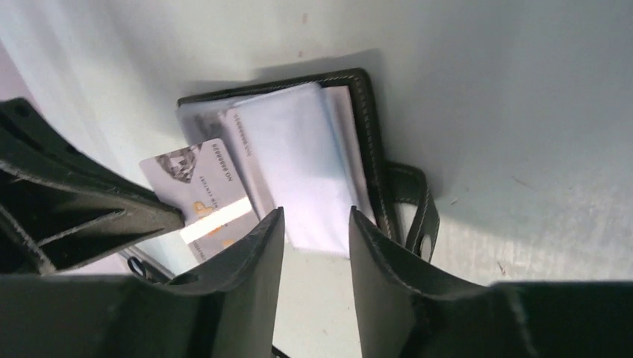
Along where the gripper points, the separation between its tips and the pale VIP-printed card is 4.5 centimetres.
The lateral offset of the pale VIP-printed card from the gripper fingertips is 7.7 centimetres to the left.
